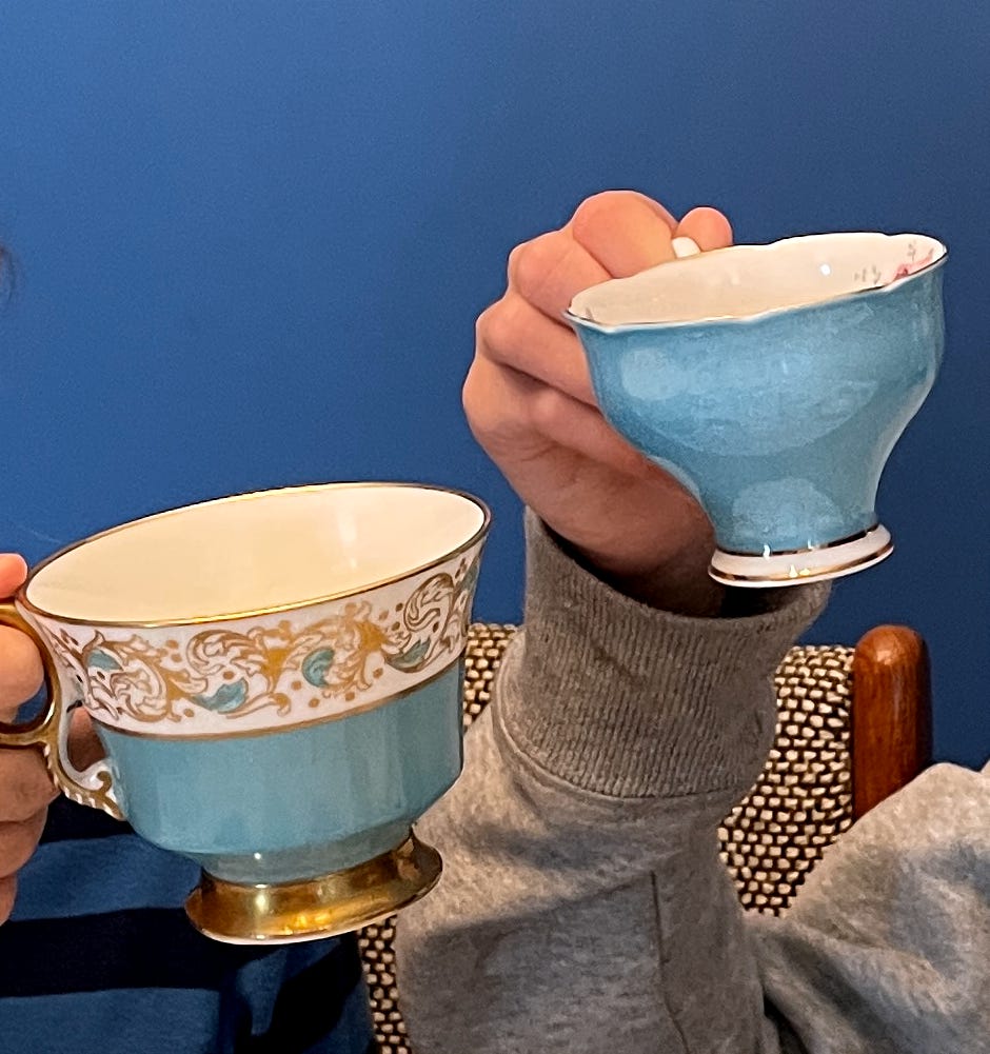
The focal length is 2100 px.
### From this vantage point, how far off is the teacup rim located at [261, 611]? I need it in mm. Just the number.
403

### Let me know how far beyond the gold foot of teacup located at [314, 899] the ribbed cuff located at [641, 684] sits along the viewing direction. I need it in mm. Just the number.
124

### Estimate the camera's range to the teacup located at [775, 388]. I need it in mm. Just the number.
422

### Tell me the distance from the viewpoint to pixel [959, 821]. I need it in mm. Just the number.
646

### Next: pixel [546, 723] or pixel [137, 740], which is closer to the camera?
pixel [137, 740]

